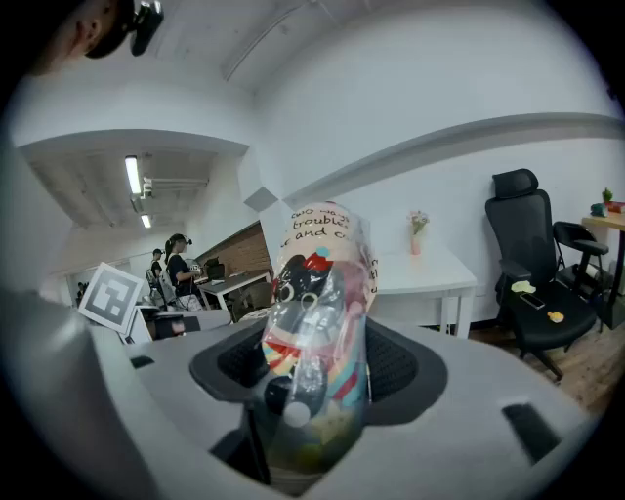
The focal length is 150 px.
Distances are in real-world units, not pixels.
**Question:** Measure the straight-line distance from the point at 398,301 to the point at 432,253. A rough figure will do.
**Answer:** 51 cm.

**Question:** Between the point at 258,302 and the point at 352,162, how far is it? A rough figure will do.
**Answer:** 164 cm.

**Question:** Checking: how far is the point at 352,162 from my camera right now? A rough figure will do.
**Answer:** 94 cm.

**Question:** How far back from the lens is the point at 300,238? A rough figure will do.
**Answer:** 10 cm.

